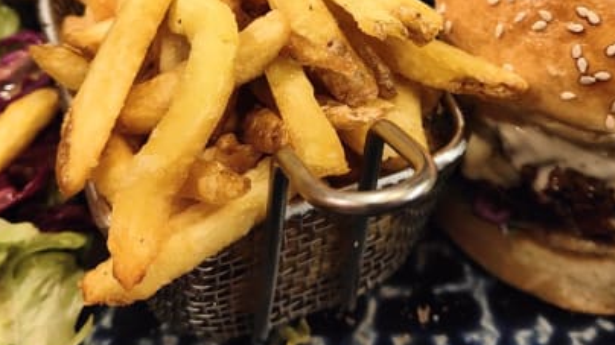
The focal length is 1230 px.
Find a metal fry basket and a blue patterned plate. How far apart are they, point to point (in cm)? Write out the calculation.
Metal fry basket: at (305, 228), depth ~ 32.3 cm
Blue patterned plate: at (466, 319), depth ~ 34.7 cm
Offset across the image ~ 5.4 cm
Depth offset = 34.7 - 32.3 = 2.4 cm
Straight-line distance = sqrt(offset across the image**2 + depth offset**2) = sqrt(5.4**2 + 2.4**2) = 5.9 cm
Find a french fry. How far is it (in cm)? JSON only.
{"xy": [136, 34], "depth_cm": 30.7}
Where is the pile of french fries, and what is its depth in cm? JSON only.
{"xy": [238, 63], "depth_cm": 30.4}
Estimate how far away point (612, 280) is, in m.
0.351
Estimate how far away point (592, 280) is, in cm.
35.2
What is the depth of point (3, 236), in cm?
34.0
